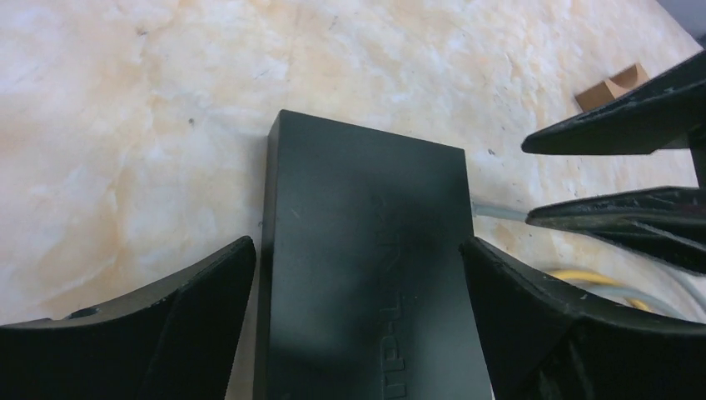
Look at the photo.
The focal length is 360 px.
Along the camera's depth axis, how much farther is pixel (556, 187) than pixel (578, 339)? (in inches)
7.4
Is pixel (390, 272) less than 8 inches away from where the picture was taken?
Yes.
Depth comparison between pixel (598, 33) and pixel (11, 169): which is farther?
pixel (598, 33)
Is pixel (449, 102) or is pixel (310, 363) the farther one from the camera?
pixel (449, 102)
If you measured straight from pixel (390, 272) to pixel (11, 169) with a ruler, what would you get? (in inches)
5.7
